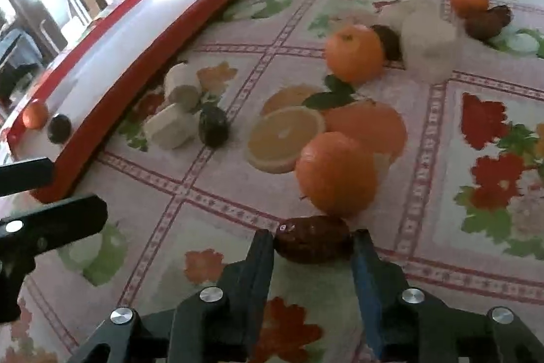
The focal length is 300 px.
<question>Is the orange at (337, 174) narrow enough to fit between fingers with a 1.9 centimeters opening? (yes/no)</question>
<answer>No.</answer>
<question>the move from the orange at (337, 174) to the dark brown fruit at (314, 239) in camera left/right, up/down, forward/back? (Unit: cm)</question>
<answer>0.9 to the left, 2.6 down and 0.1 forward</answer>
